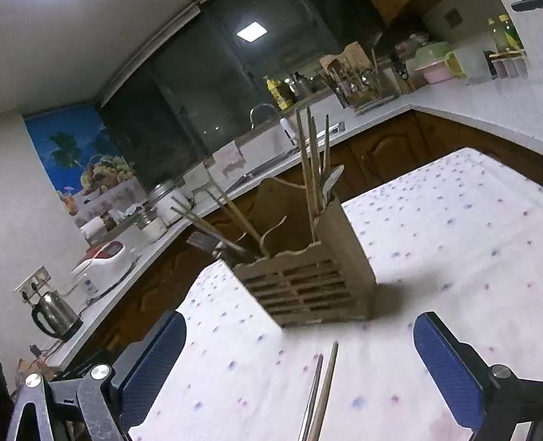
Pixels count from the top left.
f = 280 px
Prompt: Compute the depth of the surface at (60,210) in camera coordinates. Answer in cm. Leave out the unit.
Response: 143.4

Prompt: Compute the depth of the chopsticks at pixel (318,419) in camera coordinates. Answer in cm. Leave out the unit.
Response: 21.0

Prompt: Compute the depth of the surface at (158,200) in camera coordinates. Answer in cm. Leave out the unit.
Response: 186.3

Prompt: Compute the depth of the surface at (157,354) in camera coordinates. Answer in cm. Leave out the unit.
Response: 8.6

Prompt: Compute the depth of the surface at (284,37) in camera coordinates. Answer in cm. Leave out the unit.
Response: 168.9

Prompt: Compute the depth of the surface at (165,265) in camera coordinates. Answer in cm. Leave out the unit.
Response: 140.2

